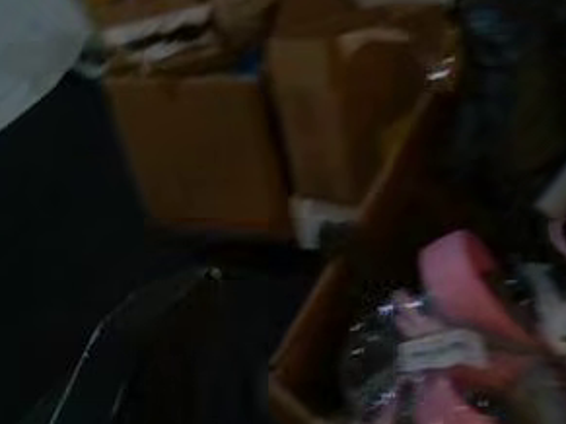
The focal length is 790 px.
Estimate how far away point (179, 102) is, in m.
1.009
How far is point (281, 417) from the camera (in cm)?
63.7
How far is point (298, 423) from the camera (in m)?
0.613
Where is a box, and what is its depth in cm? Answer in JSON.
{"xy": [347, 69], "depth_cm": 90.2}
